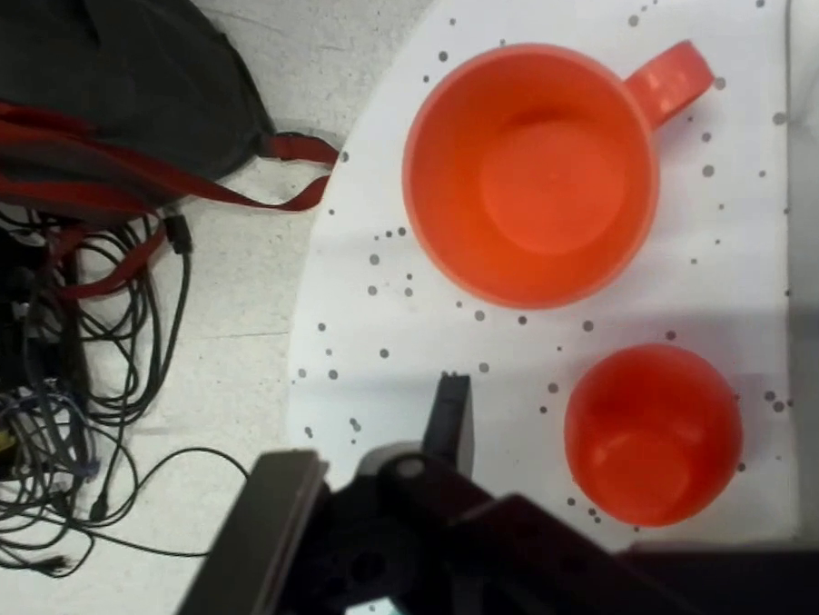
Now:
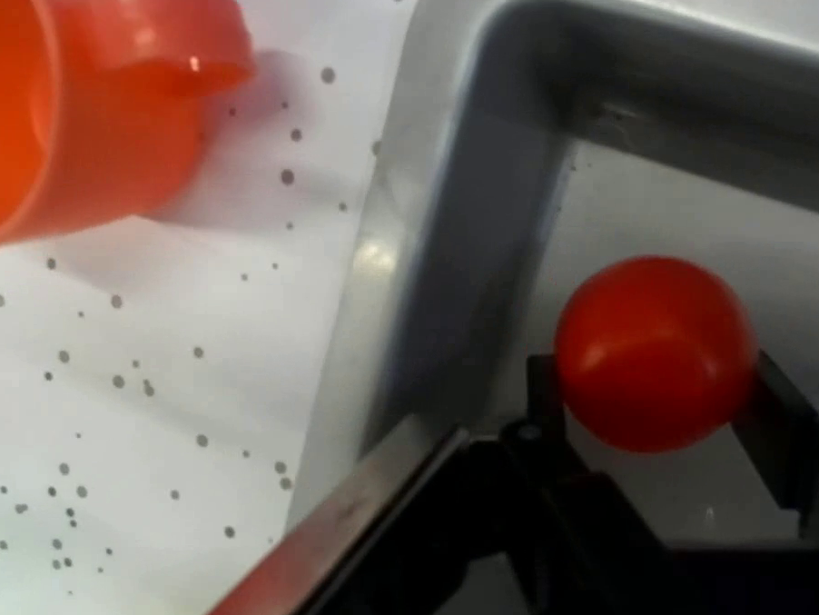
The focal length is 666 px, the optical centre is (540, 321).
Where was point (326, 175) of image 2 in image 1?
[743, 156]
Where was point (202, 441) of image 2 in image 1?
hidden
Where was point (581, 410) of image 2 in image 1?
moved
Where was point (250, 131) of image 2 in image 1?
[667, 150]
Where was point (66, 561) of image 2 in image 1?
hidden
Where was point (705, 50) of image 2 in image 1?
out of view
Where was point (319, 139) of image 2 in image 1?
[728, 132]
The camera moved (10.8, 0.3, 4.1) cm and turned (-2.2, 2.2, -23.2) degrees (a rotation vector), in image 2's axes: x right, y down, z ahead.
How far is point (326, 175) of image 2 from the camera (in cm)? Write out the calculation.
Same point in image 1: (743, 156)
Lens distortion: small
Corrected for the turn = (743, 156) rotated by (2.2, -2.2, 23.2) degrees = (771, 220)
Parallax in x = 771 - 326 = 445 px
Pixels from centre = 771 - 540 = 231 px
Depth = (focal length × move right - pixels from centre × move ahead) / parallax = (666 × 10.8 - 231 × 4.1) / 445 = (7192.8 - 947.1) / 445 = 6245.7 / 445 = 14.0 cm
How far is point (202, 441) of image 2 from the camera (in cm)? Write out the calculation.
Same point in image 1: hidden, so can't triangulate
Estimated depth ≈ 15.9 cm
